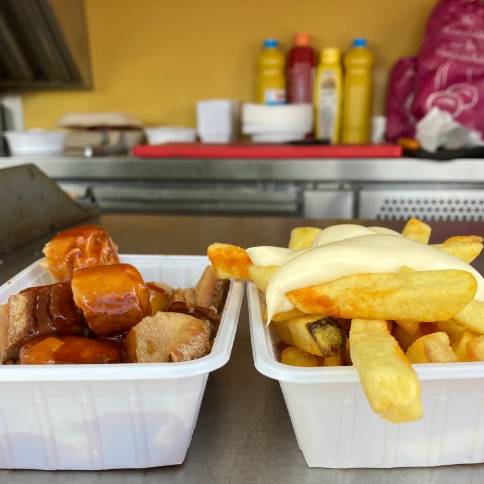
**How wide is the thick cut chip seen at (389,296), for grasping purposes?**
1.6 cm

**Measure longest side of the thick cut chip seen at (389,296).
[A] 1.8 cm [B] 6.7 cm [C] 12.9 cm [D] 3.4 cm**
B

